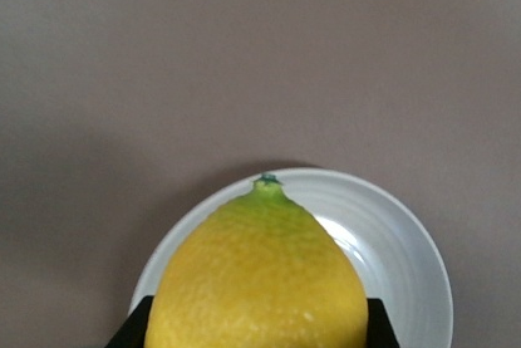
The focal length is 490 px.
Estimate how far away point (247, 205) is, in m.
0.144
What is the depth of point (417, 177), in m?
0.323
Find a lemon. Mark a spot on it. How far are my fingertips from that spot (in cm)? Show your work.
Where the fingertips would meet: pixel (262, 334), depth ≈ 16.4 cm
Lemon: pixel (256, 342), depth ≈ 11.1 cm
Ahead = object depth − fingertip depth = 11.1 − 16.4 = -5.3 cm
Right of the fingertips ≈ 0.2 cm
Down from the fingertips ≈ -1.8 cm
Straight-line distance = √(ahead² + right² + down²) = √((-5.3)² + 0.2² + (-1.8)²) = 5.6 cm
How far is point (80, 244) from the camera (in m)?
0.279
